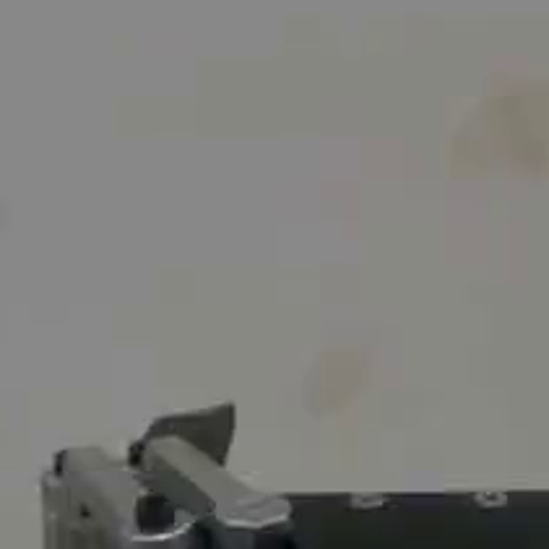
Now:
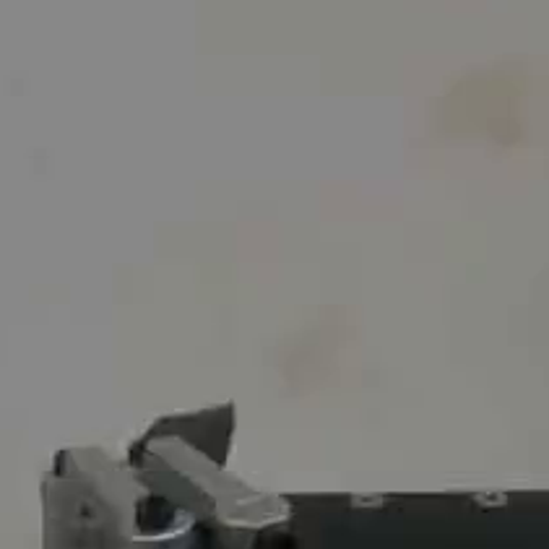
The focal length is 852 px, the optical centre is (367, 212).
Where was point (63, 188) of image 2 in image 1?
[92, 213]
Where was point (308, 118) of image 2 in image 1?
[332, 141]
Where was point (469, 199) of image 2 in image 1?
[498, 220]
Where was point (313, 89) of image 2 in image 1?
[337, 112]
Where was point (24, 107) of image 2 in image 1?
[55, 135]
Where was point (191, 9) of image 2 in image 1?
[215, 35]
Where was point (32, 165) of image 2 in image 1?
[62, 191]
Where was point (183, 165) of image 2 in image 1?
[209, 189]
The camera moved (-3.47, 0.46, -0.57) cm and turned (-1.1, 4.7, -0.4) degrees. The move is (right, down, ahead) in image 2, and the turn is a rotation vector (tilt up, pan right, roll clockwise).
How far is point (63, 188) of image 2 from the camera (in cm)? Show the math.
Match in image 1: (92, 213)
Lens distortion: small
With the camera's turn undone = (92, 213) rotated by (1.1, -4.7, 0.4) degrees = (13, 194)
Parallax in x = 13 − 63 = -50 px
Pixels from centre = 13 − 367 = -354 px
Depth = (focal length × move right − pixels from centre × move ahead) / parallax = (852 × (-3.47) − (-354) × (-0.57)) / (-50) = (-2956.44 − 201.78) / (-50) = -3158.22 / (-50) = 63.2 cm
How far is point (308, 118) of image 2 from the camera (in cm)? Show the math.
Match in image 1: (332, 141)
Lens distortion: small
With the camera's turn undone = (332, 141) rotated by (1.1, -4.7, 0.4) degrees = (262, 123)
Parallax in x = 262 − 308 = -46 px
Pixels from centre = 262 − 367 = -105 px
Depth = (focal length × move right − pixels from centre × move ahead) / parallax = (852 × (-3.47) − (-105) × (-0.57)) / (-46) = (-2956.44 − 59.85) / (-46) = -3016.29 / (-46) = 65.6 cm
